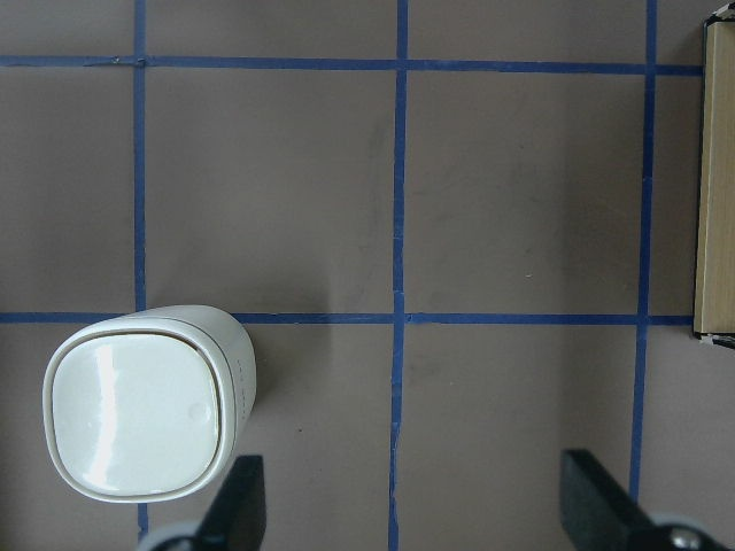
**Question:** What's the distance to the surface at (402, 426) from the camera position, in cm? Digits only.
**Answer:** 51

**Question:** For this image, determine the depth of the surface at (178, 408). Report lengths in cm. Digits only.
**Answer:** 37

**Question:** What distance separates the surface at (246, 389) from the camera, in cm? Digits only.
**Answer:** 43

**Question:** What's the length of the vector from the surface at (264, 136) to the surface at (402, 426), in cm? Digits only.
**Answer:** 30

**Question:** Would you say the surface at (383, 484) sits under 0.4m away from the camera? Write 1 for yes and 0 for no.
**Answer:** 0

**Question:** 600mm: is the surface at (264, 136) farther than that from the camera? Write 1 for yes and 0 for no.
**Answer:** 0

